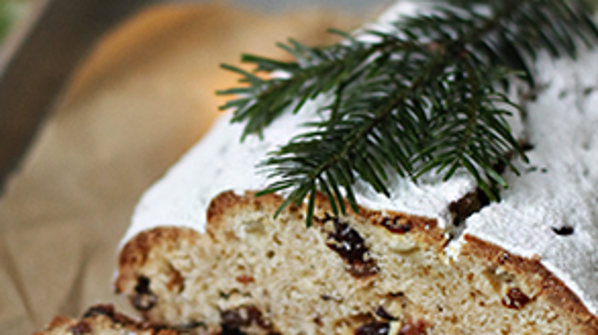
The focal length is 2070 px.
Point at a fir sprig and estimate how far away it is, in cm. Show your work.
Location: (415, 86)
Endpoints: (268, 156), (590, 9)
Apparent size = sqrt((590 - 268)^2 + (156 - 9)^2) = 354 px
True size ≈ 9.0 cm
Depth = focal length * true size / apparent size = 2070 * 9.0 / 354 = 52.6 cm
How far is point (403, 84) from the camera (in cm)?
52.0
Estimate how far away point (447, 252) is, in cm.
49.2
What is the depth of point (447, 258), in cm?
49.3
